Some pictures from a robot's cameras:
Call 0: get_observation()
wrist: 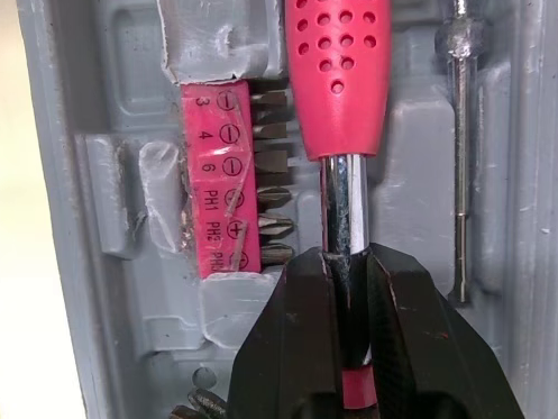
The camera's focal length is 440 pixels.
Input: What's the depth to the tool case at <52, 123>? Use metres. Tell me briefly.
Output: The tool case at <52, 123> sits 0.108 metres from the camera.
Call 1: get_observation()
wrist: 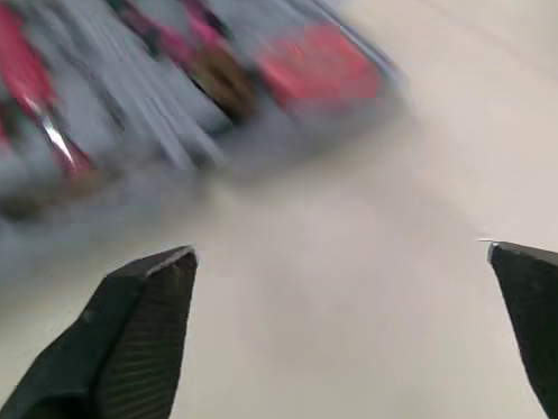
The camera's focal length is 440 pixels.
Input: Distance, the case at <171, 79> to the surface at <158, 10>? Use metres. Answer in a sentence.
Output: The actual distance between the case at <171, 79> and the surface at <158, 10> is close to 0.070 metres.
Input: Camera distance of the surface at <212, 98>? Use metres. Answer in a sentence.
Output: Relative to the camera, the surface at <212, 98> sits at a depth of 0.224 metres.
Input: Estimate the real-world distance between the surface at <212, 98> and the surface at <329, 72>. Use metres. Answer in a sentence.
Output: distance from the surface at <212, 98> to the surface at <329, 72> is roughly 0.062 metres
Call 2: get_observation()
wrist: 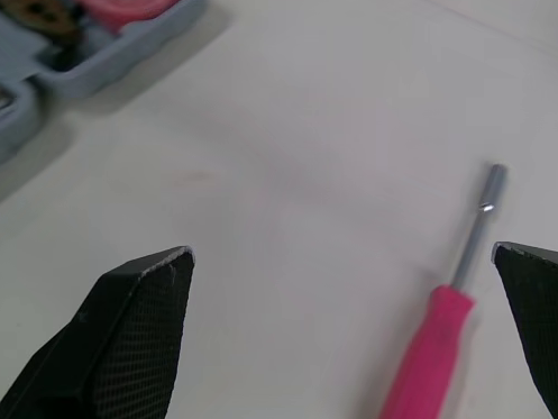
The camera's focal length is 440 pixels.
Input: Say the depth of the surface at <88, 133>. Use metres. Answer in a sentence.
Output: The surface at <88, 133> has a depth from the camera of 0.229 metres.
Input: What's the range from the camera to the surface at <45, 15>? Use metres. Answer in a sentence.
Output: From the look of it, the surface at <45, 15> is 0.251 metres from the camera.
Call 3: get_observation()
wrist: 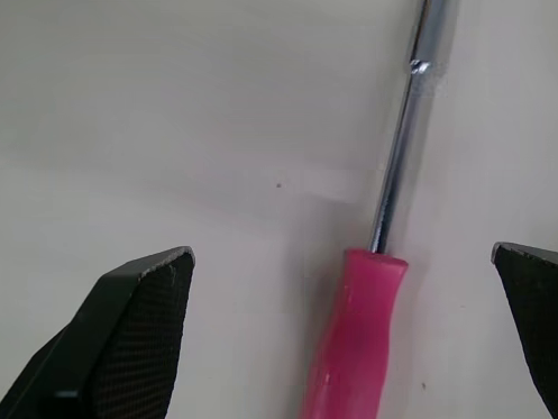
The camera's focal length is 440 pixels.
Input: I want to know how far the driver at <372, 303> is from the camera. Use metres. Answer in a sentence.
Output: Seen from the camera, the driver at <372, 303> lies at a depth of 0.116 metres.
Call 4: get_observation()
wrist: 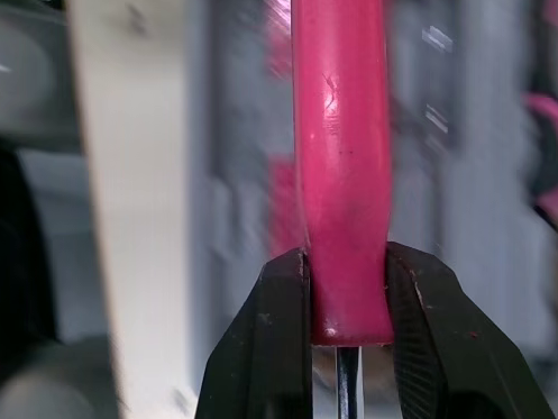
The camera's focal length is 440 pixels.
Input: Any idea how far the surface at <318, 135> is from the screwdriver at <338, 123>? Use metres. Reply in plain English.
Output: Straight-line distance, the surface at <318, 135> to the screwdriver at <338, 123>: 0.005 metres.
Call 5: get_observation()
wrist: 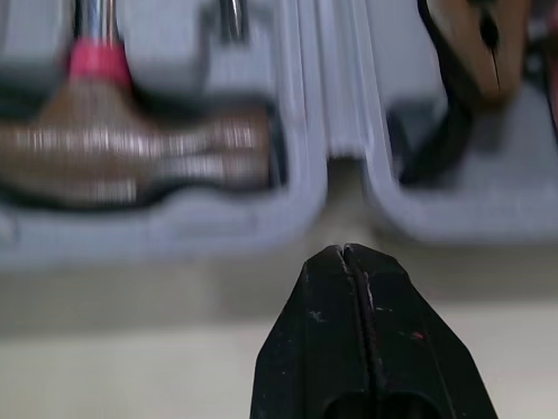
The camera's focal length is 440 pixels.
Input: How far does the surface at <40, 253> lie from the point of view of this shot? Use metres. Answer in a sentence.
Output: The estimated depth of the surface at <40, 253> from the camera is 0.082 metres.
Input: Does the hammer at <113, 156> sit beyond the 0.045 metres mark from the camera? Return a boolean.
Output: True
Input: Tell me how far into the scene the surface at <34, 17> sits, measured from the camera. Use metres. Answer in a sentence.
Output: Along the camera's viewing axis, the surface at <34, 17> is 0.097 metres out.
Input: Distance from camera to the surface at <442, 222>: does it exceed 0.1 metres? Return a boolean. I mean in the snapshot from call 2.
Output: True
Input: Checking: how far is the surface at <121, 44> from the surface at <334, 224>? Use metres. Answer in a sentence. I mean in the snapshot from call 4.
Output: The surface at <334, 224> lies at a distance from the surface at <121, 44> of about 0.166 metres.
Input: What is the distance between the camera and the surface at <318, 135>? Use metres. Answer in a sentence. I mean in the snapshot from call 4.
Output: The camera is separated from the surface at <318, 135> by 0.092 metres.
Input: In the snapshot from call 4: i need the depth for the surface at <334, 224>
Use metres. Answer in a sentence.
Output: The surface at <334, 224> appears at a camera distance of 0.089 metres.
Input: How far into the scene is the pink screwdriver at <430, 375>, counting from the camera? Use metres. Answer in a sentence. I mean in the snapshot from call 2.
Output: The depth at the pink screwdriver at <430, 375> is 0.167 metres.
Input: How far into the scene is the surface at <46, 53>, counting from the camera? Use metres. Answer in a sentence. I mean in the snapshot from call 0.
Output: In camera coordinates, the surface at <46, 53> has a depth of 0.106 metres.
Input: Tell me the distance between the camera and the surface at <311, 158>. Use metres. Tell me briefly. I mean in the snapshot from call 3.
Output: The depth at the surface at <311, 158> is 0.127 metres.
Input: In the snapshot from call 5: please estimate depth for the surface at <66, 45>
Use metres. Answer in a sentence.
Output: The distance from the camera to the surface at <66, 45> is 0.097 metres.
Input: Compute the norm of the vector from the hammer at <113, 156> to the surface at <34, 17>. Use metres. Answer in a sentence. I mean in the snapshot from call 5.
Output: From the hammer at <113, 156> to the surface at <34, 17> it is 0.039 metres.
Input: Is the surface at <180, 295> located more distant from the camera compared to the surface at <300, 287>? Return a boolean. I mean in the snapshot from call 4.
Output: True
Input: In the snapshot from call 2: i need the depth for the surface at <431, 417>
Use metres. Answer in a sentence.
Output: Along the camera's viewing axis, the surface at <431, 417> is 0.160 metres out.
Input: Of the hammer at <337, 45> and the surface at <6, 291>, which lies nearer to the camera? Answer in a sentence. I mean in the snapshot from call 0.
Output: The nearer to the camera, of the hammer at <337, 45> and the surface at <6, 291>, is the hammer at <337, 45>.
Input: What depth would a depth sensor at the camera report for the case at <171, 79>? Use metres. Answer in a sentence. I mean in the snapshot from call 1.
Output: The z-distance from the camera to the case at <171, 79> is 0.233 metres.
